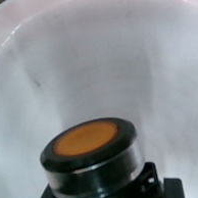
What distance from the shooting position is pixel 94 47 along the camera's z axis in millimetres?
176

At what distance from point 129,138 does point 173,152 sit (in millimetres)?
58

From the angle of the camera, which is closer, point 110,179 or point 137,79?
point 110,179

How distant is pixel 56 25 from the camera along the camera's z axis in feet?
0.571

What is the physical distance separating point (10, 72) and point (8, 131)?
0.030 metres

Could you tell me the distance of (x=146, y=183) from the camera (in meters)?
0.142

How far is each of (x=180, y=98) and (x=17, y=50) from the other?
0.076 m

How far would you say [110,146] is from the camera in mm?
133

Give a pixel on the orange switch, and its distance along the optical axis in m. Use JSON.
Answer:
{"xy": [91, 159], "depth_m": 0.130}

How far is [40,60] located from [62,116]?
29 mm

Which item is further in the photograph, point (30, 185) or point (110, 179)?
point (30, 185)

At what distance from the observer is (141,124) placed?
18.6 centimetres

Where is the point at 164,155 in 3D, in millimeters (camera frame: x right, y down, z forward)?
(32, 27, 189)

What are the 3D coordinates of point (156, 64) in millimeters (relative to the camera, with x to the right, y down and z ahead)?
(26, -15, 175)

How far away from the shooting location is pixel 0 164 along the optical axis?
20.3 centimetres

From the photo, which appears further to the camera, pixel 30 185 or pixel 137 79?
pixel 30 185

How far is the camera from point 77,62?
180mm

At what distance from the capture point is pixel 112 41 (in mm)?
174
